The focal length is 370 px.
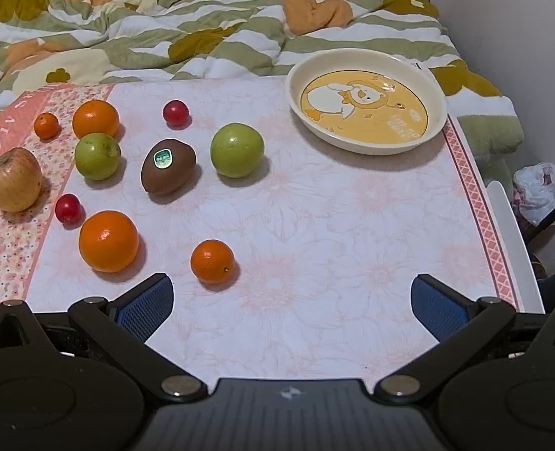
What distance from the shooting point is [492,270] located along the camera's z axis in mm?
313

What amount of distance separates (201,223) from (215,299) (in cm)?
8.0

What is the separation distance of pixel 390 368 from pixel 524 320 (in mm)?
219

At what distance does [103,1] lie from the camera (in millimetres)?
970

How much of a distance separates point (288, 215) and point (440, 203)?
16.1cm

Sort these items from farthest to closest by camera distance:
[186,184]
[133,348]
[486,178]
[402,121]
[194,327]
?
[486,178] → [402,121] → [186,184] → [194,327] → [133,348]

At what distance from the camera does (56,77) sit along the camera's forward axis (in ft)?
2.531

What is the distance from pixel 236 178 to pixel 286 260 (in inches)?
4.27

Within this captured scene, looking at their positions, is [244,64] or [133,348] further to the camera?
[244,64]

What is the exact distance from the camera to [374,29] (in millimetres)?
904

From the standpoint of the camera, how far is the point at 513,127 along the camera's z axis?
0.587 metres

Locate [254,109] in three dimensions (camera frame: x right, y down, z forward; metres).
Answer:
(-0.029, -0.143, 0.448)

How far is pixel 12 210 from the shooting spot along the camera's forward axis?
340mm

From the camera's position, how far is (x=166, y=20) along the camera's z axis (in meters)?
0.949

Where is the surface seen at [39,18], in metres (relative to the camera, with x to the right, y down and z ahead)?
(-0.765, -0.628, 0.871)

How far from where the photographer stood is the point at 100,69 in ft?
2.635

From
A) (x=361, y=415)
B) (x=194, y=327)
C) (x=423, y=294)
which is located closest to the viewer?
(x=361, y=415)

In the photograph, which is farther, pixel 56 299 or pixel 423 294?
pixel 56 299

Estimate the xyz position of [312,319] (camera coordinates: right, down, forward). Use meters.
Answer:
(0.028, 0.078, 0.303)

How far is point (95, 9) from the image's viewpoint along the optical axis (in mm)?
957

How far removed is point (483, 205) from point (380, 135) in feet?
0.474

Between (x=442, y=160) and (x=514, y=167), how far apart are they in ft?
2.239

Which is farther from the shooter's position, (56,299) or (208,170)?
(208,170)
